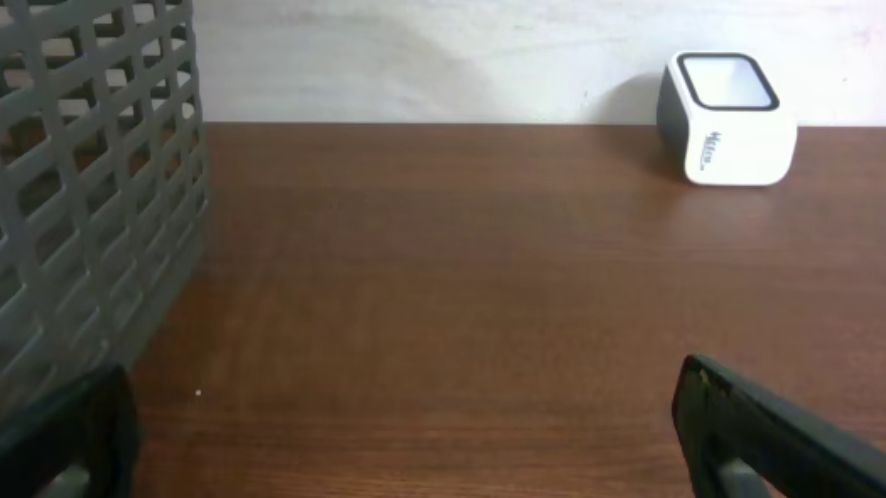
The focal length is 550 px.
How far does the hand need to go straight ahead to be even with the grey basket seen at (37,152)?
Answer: Projected onto the approach axis, the distance from the fingertips to the grey basket comes to 4.7 inches.
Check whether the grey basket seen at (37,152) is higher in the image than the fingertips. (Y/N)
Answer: Y.
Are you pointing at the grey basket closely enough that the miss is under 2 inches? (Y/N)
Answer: N
